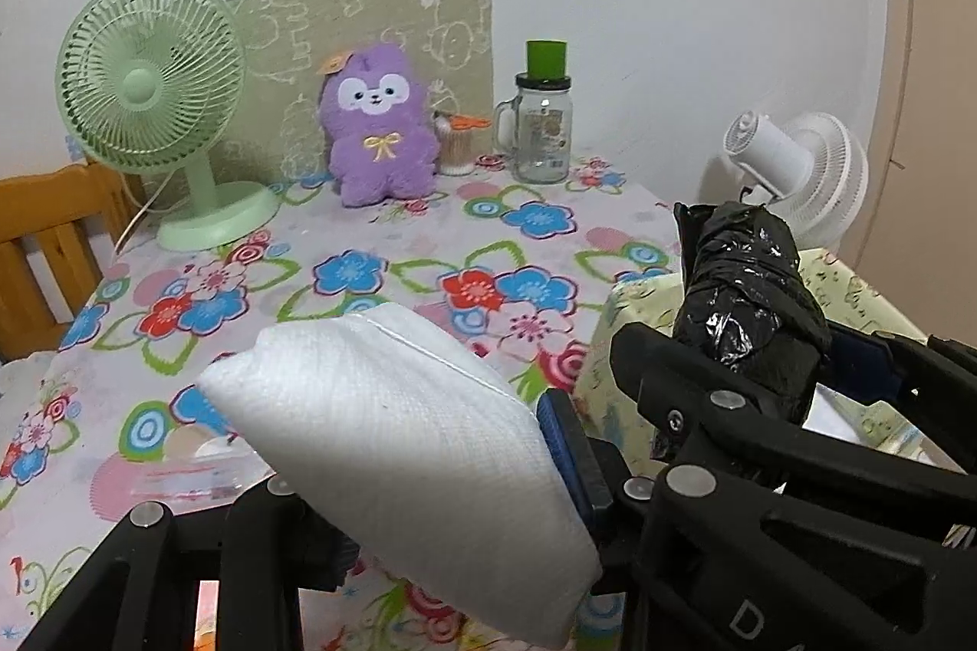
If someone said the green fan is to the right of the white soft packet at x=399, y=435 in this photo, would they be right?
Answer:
No
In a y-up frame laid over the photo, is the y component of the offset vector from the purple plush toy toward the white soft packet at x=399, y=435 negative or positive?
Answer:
Negative
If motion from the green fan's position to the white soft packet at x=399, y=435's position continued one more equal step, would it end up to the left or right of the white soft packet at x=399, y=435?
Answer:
Right
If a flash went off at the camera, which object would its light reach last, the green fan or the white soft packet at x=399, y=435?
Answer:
The green fan
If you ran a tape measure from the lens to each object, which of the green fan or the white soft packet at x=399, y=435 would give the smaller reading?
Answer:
The white soft packet
